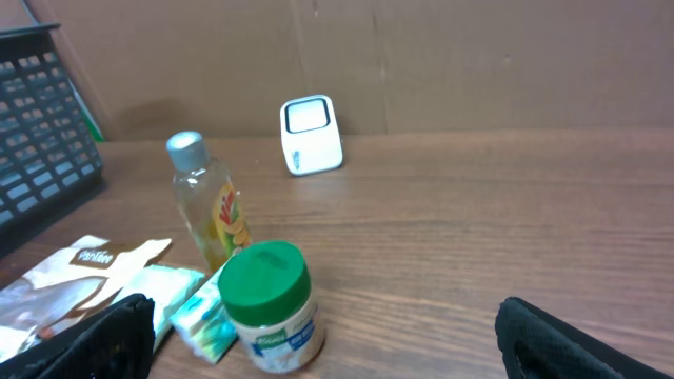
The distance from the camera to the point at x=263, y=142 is 703 millimetres.
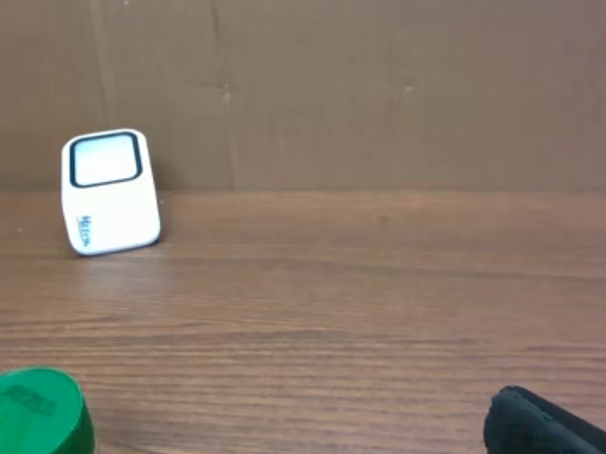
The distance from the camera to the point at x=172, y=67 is 595 millimetres.
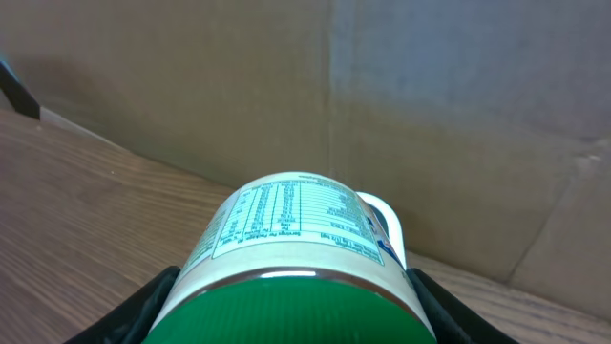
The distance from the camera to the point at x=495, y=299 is 209 millimetres.
